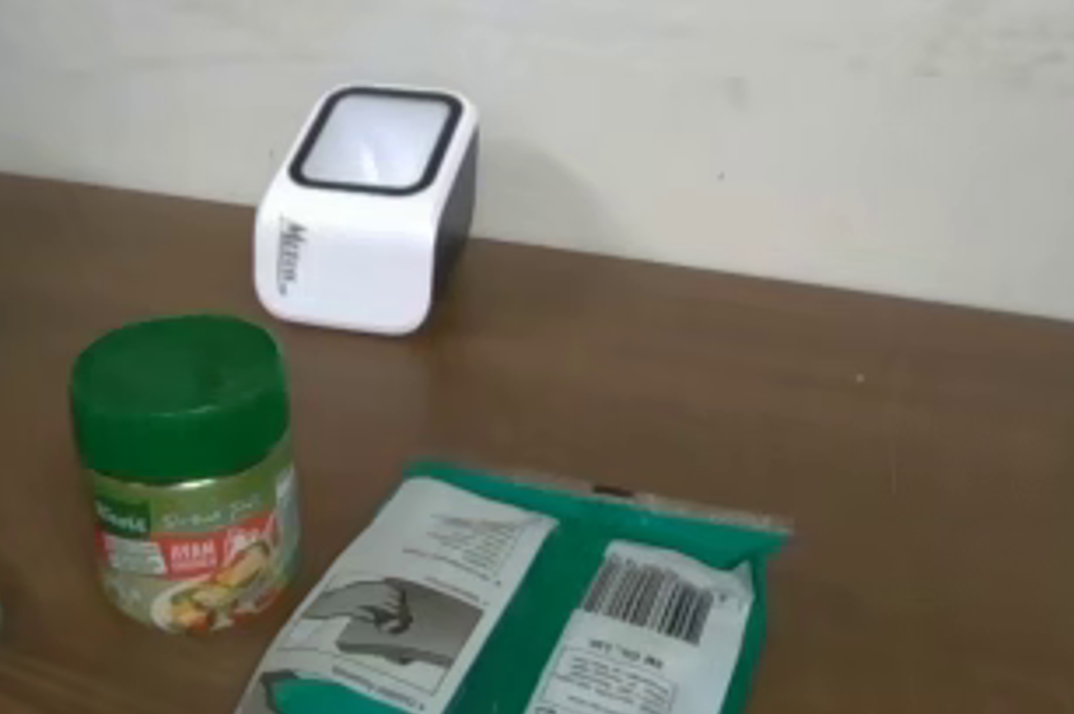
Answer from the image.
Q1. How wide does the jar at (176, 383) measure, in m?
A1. About 0.061 m

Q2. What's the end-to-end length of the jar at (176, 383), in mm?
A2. About 98 mm

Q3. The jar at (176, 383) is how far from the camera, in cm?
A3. About 33.8 cm

